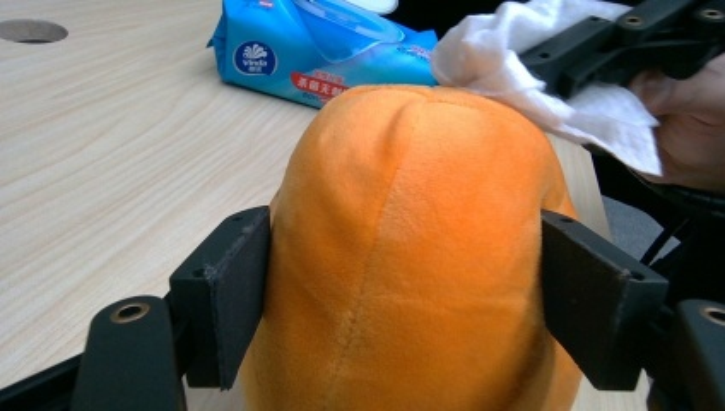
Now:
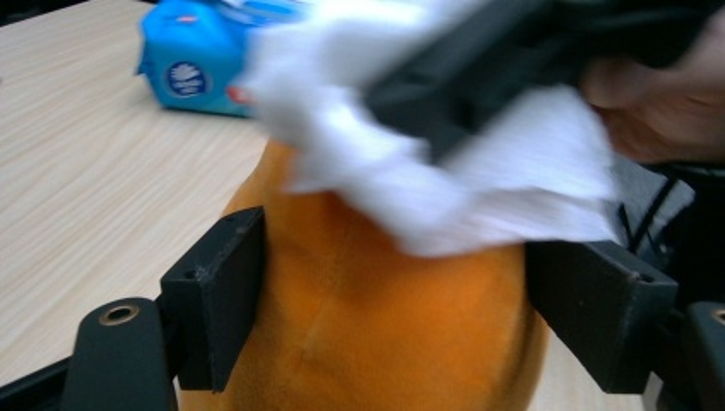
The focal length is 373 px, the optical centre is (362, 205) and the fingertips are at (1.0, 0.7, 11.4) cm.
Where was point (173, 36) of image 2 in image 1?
[251, 17]
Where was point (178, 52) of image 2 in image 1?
[253, 32]
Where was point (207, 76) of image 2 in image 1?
[275, 58]
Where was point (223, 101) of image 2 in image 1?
[284, 85]
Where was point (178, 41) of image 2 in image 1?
[255, 23]
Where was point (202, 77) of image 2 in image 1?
[268, 59]
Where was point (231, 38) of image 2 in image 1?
[305, 28]
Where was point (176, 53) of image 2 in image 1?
[251, 33]
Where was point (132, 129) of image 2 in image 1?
[195, 97]
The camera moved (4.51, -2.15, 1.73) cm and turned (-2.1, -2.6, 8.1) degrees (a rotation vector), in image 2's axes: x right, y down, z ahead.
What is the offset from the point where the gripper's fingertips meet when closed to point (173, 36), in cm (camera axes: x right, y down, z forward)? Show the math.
Same point in image 1: (251, 17)
Lens distortion: small
Without the rotation = (251, 17) rotated by (2.1, 2.6, -8.1) degrees = (241, 19)
Parallax in x = 241 − 173 = 68 px
Pixels from centre = 241 − 362 = -121 px
Depth = (focal length × move right − pixels from centre × move ahead) / parallax = (373 × 4.51 − (-121) × 1.73) / 68 = (1682.23 − (-209.33)) / 68 = 1891.56 / 68 = 27.8 cm
Right of the camera ≈ -14.3 cm
Down from the camera ≈ -12.7 cm
From the fingertips = (right, down, depth) − fingertips = (-14.3, -12.7, 27.8) − (1.0, 0.7, 11.4) = (-15.3, -13.4, 16.4) cm
Is that point where the fingertips would close? no
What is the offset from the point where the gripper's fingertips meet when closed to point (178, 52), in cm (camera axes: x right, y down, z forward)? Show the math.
Same point in image 1: (253, 32)
Lens distortion: small
Without the rotation = (253, 32) rotated by (2.1, 2.6, -8.1) degrees = (245, 34)
Parallax in x = 245 − 178 = 67 px
Pixels from centre = 245 − 362 = -117 px
Depth = (focal length × move right − pixels from centre × move ahead) / parallax = (373 × 4.51 − (-117) × 1.73) / 67 = (1682.23 − (-202.41)) / 67 = 1884.64 / 67 = 28.1 cm
Right of the camera ≈ -14.0 cm
Down from the camera ≈ -11.7 cm
From the fingertips = (right, down, depth) − fingertips = (-14.0, -11.7, 28.1) − (1.0, 0.7, 11.4) = (-15.0, -12.4, 16.7) cm
Is that point where the fingertips would close? no
